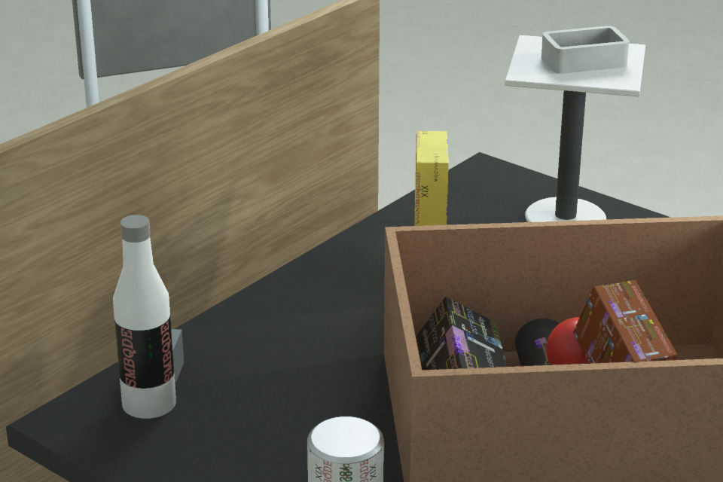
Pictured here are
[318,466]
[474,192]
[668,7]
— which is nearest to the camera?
[318,466]

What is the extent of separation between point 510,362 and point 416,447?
0.311 metres

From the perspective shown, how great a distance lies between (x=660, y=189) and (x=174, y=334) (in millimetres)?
2654

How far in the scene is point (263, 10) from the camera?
3344mm

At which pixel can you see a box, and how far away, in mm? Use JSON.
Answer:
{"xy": [621, 327], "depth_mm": 1541}

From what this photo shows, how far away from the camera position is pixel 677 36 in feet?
17.046

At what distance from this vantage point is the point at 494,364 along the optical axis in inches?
66.75

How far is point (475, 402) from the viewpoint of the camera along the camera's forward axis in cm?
151.3

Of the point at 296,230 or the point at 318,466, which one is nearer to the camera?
the point at 318,466

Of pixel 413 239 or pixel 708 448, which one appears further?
pixel 413 239

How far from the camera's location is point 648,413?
1.534 metres

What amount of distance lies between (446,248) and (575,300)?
169 mm

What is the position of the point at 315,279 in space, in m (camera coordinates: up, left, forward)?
(-0.049, 0.059, 1.986)

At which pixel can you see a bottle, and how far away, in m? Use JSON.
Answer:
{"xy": [143, 327], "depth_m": 1.665}

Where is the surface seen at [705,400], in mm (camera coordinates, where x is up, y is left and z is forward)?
(-156, -338, 1532)

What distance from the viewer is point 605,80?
6.439 feet

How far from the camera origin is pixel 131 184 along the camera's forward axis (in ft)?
6.697

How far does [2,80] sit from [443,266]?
336.0 cm

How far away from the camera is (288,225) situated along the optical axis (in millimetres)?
2339
